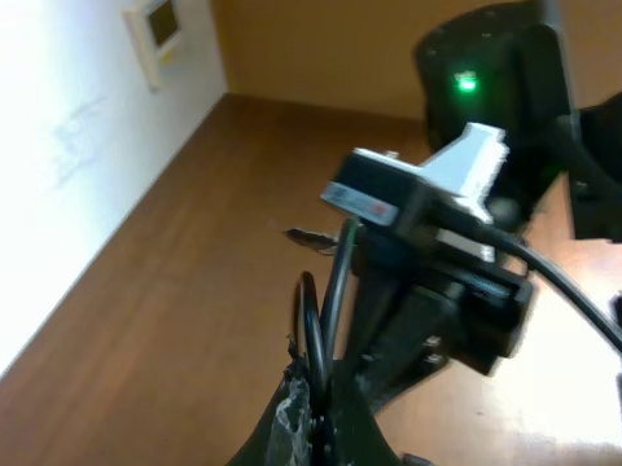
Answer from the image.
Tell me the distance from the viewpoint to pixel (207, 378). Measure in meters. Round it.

Close to 0.51 m.

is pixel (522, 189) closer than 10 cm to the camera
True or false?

False.

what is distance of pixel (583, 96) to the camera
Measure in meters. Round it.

Somewhere near 0.72 m.

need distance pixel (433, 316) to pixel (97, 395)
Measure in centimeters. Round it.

Close to 47 cm.

